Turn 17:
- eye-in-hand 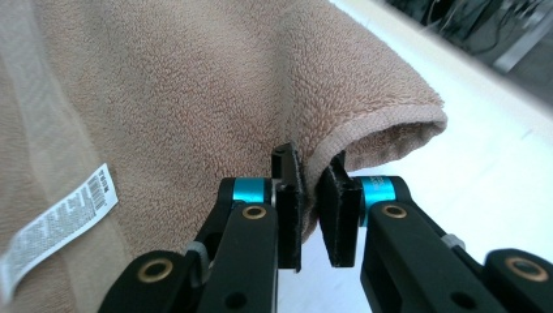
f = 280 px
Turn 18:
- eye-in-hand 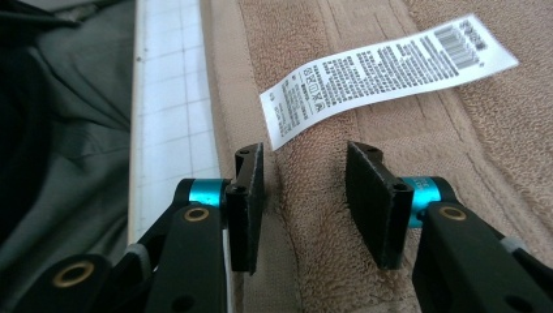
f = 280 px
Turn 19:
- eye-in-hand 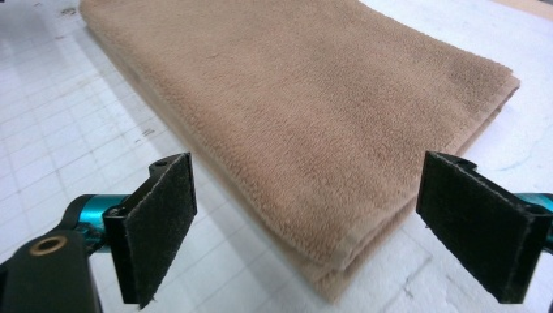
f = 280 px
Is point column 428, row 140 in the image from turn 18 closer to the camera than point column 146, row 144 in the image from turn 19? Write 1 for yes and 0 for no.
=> 1
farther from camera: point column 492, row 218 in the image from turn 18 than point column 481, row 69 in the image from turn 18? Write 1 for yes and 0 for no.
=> 0
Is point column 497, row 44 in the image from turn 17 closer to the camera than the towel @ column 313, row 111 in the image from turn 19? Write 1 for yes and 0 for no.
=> 0
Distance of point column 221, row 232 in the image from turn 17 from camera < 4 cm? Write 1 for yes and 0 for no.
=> 0
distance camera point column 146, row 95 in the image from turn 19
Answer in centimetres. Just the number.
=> 23.1
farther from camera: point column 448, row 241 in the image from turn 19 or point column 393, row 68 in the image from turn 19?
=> point column 393, row 68 in the image from turn 19
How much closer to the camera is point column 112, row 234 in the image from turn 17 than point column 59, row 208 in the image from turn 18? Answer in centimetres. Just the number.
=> 4.3
